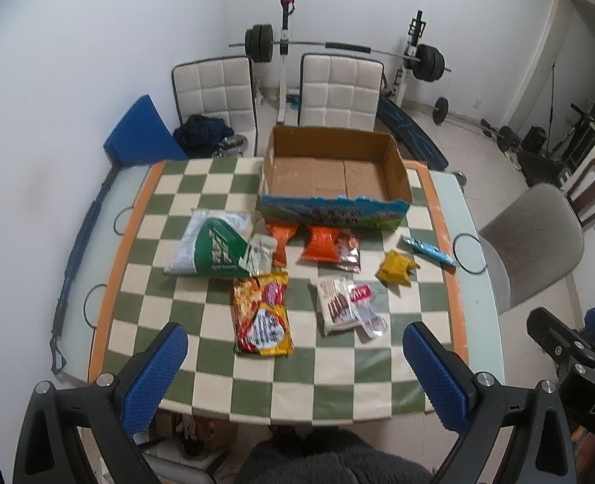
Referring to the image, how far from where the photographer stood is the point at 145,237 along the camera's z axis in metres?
0.593

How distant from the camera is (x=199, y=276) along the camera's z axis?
0.503 m

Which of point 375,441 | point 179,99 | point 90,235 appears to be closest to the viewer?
point 90,235

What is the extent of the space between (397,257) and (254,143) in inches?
37.36

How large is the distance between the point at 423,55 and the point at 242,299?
1.999 meters

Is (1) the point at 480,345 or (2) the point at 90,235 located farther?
(2) the point at 90,235

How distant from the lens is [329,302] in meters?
0.500

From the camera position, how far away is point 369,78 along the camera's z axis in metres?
1.022

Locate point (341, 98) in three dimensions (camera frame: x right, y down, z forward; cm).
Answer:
(21.7, -69.9, 112.6)

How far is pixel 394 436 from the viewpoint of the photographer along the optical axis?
2.916 feet

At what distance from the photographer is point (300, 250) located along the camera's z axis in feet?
1.928

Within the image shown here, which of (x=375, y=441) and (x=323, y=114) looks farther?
(x=323, y=114)

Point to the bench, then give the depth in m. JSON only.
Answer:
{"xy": [476, 298], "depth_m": 0.534}

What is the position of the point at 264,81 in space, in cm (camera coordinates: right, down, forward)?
(-29.8, -145.6, 204.6)

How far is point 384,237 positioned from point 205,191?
0.480 meters

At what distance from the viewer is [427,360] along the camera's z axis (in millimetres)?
89

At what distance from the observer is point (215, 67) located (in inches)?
38.62

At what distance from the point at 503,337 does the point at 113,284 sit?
5.995ft
